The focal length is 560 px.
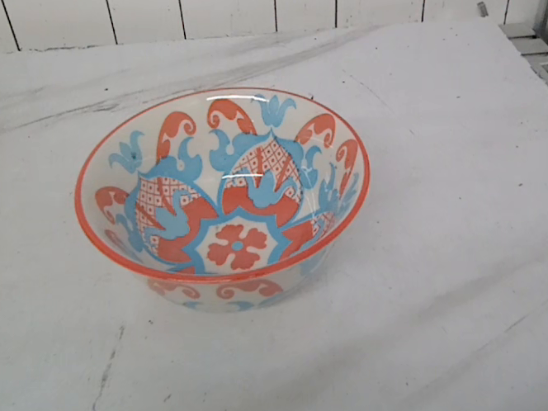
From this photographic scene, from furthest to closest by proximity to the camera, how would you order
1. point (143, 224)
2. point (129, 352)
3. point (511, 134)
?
point (511, 134)
point (143, 224)
point (129, 352)

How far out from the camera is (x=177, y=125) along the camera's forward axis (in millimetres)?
279

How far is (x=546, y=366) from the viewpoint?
224 mm

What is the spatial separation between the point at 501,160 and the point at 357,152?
0.410 feet

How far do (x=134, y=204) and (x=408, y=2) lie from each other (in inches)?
12.06

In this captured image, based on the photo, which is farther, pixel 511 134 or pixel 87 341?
pixel 511 134

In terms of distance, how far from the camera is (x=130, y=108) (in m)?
0.386

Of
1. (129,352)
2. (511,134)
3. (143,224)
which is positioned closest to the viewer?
(129,352)

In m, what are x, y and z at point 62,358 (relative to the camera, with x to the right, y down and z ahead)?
(-0.087, 0.058, 0.247)

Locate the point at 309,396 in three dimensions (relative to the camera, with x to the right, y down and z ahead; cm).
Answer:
(1.5, 6.9, 22.4)

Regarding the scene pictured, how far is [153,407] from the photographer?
22.7 centimetres

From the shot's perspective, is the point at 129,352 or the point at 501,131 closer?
the point at 129,352

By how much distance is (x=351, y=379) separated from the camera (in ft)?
0.745

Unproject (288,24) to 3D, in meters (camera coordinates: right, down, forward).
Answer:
(0.014, -0.144, 0.460)

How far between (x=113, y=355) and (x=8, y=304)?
6.1 centimetres

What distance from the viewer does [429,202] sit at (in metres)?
0.297

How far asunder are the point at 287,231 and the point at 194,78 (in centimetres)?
18.4

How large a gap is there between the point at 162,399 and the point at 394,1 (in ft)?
1.156

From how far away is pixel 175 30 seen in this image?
1.503 ft

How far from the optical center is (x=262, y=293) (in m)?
0.224

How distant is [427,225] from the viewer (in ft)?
0.932

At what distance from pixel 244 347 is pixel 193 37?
0.295 meters

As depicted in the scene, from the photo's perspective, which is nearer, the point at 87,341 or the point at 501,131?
the point at 87,341
